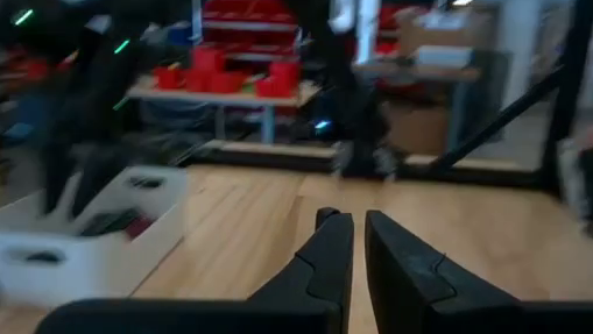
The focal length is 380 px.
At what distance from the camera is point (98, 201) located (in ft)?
1.748

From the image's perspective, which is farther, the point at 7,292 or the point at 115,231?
the point at 115,231

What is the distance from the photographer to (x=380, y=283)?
0.284 ft

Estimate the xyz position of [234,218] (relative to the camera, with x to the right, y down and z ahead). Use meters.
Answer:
(-0.093, 0.078, 0.586)

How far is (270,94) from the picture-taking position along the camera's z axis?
2204 millimetres

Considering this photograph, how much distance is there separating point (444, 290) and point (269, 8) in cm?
379.4

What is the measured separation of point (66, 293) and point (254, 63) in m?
3.473

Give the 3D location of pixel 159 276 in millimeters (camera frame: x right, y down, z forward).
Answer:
(-154, 124, 439)

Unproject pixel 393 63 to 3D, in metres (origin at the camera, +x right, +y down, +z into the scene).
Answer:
(0.589, -0.630, 2.246)

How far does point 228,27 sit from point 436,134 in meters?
2.293

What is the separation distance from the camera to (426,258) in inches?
2.88

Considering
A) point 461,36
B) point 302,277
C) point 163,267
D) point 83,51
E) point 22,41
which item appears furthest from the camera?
point 461,36

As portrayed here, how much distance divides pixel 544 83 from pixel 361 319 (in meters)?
0.564

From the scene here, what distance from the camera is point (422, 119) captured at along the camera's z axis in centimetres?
229.8

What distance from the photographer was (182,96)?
225.8 cm

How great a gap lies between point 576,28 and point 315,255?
30.18 inches

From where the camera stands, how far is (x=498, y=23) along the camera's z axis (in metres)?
3.725

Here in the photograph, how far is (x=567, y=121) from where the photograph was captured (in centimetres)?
65.2

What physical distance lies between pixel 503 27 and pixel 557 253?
4019 mm

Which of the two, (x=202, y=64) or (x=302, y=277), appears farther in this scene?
(x=202, y=64)

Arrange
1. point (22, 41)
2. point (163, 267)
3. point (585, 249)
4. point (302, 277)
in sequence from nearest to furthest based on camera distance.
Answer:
1. point (302, 277)
2. point (22, 41)
3. point (163, 267)
4. point (585, 249)

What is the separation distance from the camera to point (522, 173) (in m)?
0.739

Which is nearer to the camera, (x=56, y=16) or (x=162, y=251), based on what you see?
(x=56, y=16)
